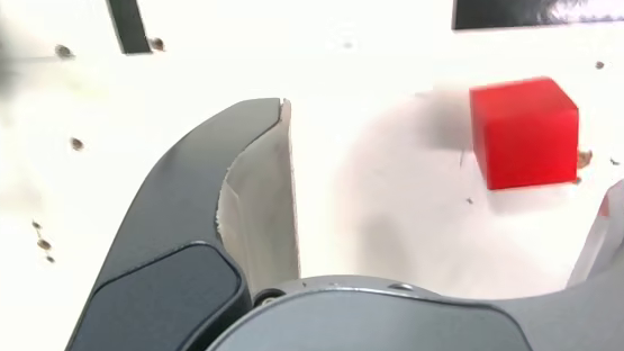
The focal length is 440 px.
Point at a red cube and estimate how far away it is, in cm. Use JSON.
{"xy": [525, 122], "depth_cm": 19.3}
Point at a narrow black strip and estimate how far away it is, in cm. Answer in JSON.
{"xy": [117, 0], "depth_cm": 24.8}
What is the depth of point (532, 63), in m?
0.224
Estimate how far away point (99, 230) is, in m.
0.344
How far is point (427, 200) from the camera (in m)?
0.276
